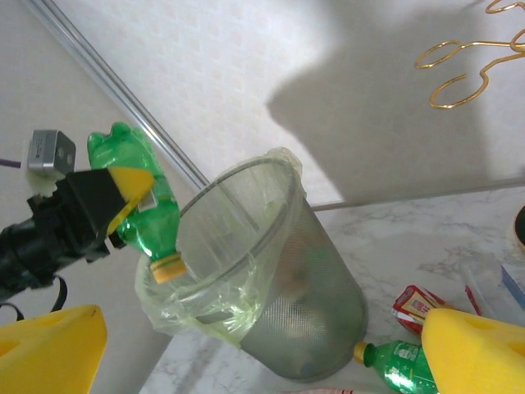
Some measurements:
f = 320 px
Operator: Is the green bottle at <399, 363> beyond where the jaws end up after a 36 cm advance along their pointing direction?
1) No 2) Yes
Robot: 1) No
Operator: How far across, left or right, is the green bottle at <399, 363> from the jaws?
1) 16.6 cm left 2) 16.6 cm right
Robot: 2) 16.6 cm right
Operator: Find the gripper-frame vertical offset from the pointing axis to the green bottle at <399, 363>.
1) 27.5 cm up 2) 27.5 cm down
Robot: 2) 27.5 cm down
